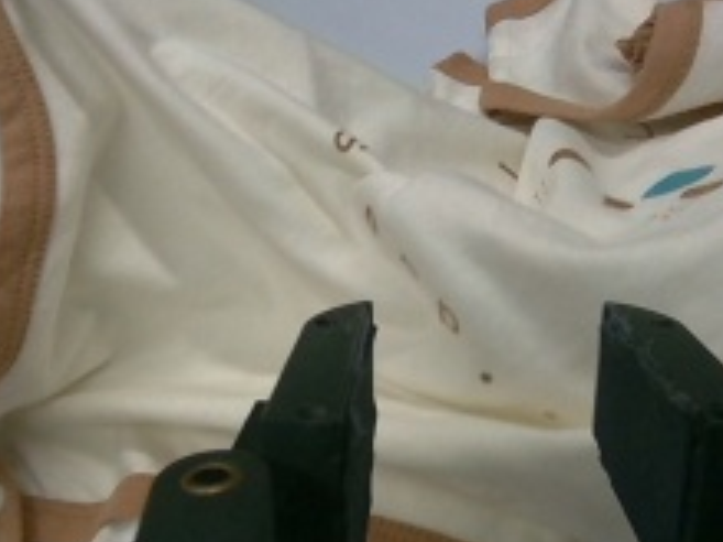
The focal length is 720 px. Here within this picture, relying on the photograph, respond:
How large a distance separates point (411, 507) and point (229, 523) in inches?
3.40

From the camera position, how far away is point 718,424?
68 millimetres

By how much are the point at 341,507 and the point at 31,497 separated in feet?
0.47

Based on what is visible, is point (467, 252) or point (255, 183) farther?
point (255, 183)

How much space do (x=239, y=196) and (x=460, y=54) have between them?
4.98 inches

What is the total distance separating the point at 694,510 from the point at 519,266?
2.29 inches

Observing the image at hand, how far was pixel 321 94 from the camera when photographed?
178 millimetres

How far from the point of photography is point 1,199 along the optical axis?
173mm

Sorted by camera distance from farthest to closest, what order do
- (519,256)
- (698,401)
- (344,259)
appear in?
(344,259), (519,256), (698,401)

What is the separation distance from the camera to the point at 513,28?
246 mm

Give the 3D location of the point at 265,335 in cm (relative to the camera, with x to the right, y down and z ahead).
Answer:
(-2.3, 1.6, 17.8)

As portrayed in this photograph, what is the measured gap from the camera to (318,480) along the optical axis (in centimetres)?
7.3

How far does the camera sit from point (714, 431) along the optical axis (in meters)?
0.07

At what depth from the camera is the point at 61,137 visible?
176 millimetres

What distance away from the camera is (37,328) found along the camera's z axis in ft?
0.59

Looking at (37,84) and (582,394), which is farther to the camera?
(37,84)

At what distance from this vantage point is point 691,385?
0.07 metres

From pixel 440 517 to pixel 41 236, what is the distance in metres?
0.11

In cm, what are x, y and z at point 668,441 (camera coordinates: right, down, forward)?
(3.3, 1.8, 7.3)

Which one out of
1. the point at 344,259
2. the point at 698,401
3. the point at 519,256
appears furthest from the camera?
the point at 344,259

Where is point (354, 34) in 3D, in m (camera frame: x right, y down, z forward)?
(-0.002, -0.098, 0.308)

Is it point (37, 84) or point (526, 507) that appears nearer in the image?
point (526, 507)

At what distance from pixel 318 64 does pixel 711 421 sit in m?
0.14
